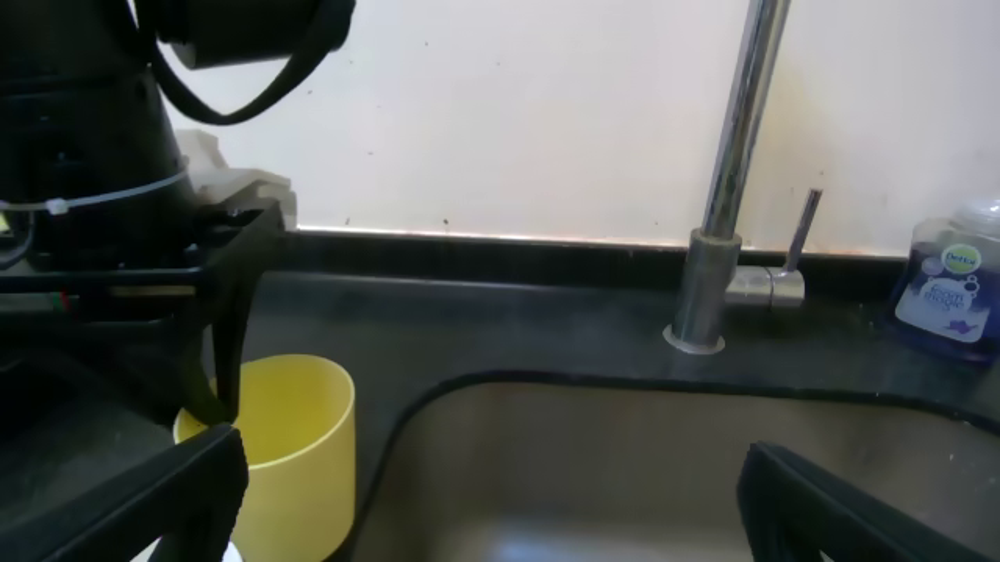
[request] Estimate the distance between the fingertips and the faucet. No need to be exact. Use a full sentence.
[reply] The Euclidean distance from the gripper fingertips to the faucet is 13 in.
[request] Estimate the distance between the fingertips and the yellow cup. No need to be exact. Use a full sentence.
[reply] The Euclidean distance from the gripper fingertips to the yellow cup is 7 in.
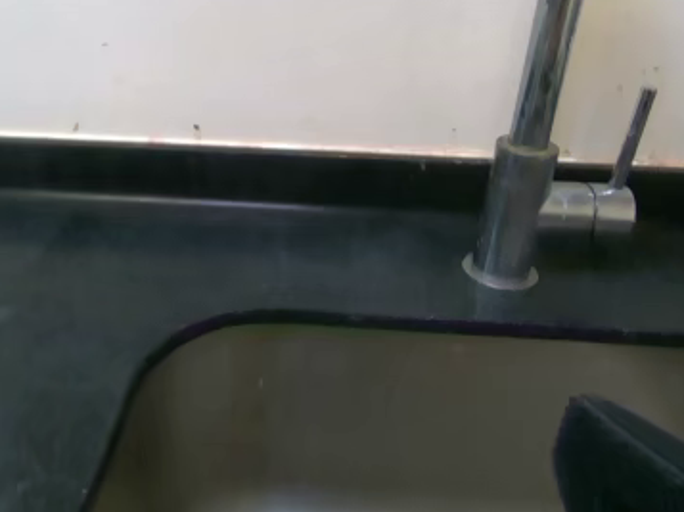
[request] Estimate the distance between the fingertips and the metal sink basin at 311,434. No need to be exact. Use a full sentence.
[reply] The Euclidean distance from the gripper fingertips to the metal sink basin is 9 in.
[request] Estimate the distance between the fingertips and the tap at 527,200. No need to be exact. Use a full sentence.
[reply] The Euclidean distance from the gripper fingertips to the tap at 527,200 is 13 in.
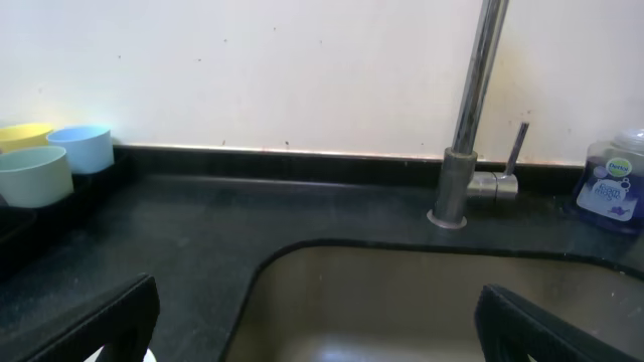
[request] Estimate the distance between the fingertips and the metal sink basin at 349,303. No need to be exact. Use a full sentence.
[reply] The Euclidean distance from the gripper fingertips to the metal sink basin is 9 in.
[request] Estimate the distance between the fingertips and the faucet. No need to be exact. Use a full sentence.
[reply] The Euclidean distance from the gripper fingertips to the faucet is 13 in.
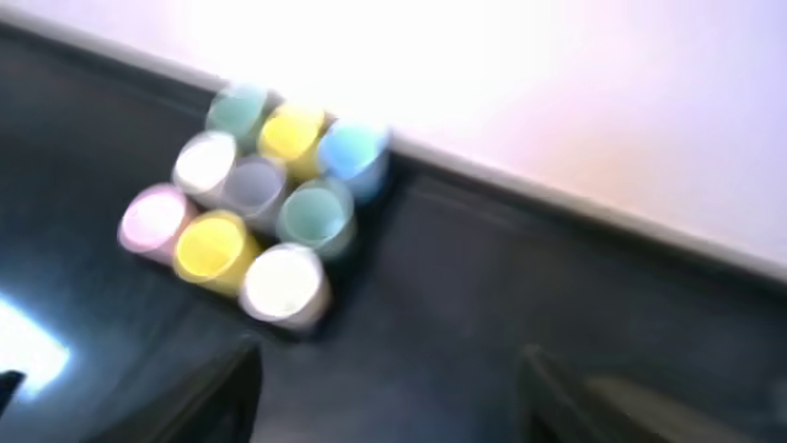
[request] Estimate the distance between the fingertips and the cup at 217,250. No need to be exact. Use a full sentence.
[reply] The Euclidean distance from the gripper fingertips to the cup at 217,250 is 16 in.
